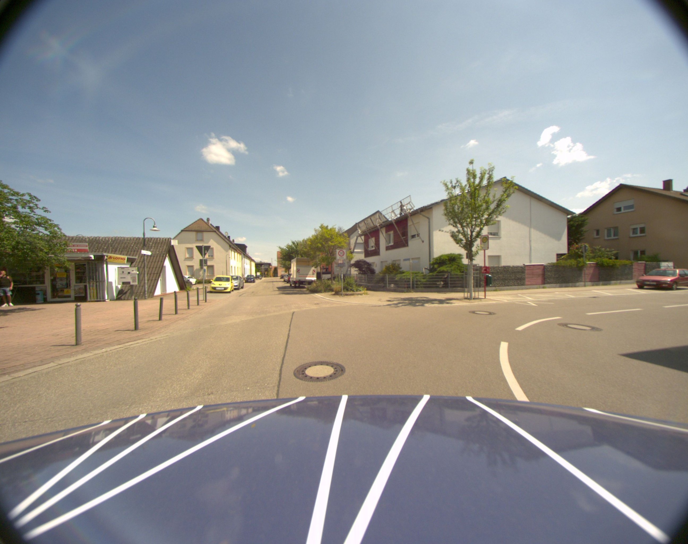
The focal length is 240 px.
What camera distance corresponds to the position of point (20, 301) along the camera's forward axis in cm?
1306

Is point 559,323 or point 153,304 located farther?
point 153,304

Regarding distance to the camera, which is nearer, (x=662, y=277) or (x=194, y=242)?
(x=662, y=277)

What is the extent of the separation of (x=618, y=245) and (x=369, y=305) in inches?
1336

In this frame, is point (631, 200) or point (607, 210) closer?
point (631, 200)

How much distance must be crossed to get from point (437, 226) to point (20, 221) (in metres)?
21.7

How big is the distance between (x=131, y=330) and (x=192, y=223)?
41133 millimetres

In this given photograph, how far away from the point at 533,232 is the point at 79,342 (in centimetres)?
2760

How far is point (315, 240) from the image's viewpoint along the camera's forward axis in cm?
1826

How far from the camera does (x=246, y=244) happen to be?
64623 mm

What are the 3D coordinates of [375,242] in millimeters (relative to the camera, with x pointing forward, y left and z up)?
(28738, -3547, 3780)

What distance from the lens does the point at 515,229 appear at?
20.1 metres

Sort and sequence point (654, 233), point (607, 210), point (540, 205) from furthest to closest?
point (607, 210)
point (654, 233)
point (540, 205)

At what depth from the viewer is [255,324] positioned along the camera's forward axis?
7667 mm

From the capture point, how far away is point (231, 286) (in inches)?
805

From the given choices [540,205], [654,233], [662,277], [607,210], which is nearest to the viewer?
[662,277]

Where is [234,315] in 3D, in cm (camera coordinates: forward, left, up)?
(955, 439, -161)

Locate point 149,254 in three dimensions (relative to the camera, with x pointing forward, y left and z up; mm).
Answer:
(14632, 11877, 1193)

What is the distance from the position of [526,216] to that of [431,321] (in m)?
18.9

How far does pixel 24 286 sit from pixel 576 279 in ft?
117

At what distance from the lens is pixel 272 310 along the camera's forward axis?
426 inches

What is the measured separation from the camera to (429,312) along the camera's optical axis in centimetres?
948

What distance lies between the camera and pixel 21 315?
10.2 meters
